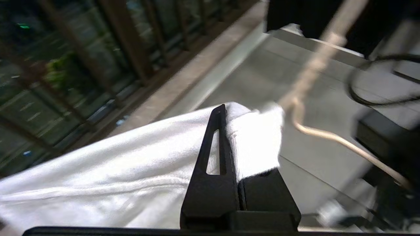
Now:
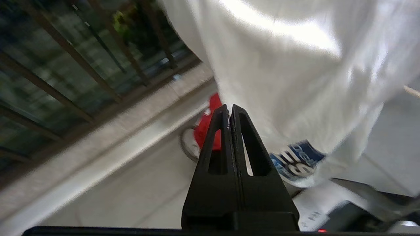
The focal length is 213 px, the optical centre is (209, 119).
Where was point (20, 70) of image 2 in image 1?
out of view
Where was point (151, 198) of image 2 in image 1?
out of view
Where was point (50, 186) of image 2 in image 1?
out of view
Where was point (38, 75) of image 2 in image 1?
out of view
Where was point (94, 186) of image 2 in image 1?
out of view
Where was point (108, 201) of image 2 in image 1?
out of view
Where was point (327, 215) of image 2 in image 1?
out of view
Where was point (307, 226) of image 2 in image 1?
out of view
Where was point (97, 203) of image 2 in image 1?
out of view
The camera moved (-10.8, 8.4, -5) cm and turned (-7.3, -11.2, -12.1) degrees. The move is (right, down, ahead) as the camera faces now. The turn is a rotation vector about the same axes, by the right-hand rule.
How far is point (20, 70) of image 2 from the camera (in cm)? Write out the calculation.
Match in image 1: out of view, so can't triangulate
Estimated depth ≈ 55.1 cm
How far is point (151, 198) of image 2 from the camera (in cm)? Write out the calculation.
Match in image 1: out of view, so can't triangulate
Estimated depth ≈ 98.7 cm
